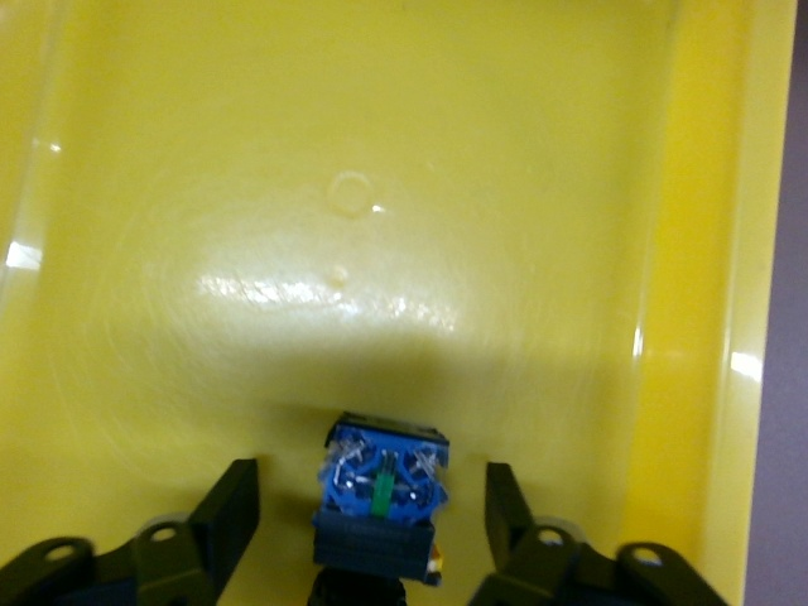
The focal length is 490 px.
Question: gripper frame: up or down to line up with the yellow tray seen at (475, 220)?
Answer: up

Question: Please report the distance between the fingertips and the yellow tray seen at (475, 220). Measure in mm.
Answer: 96 millimeters

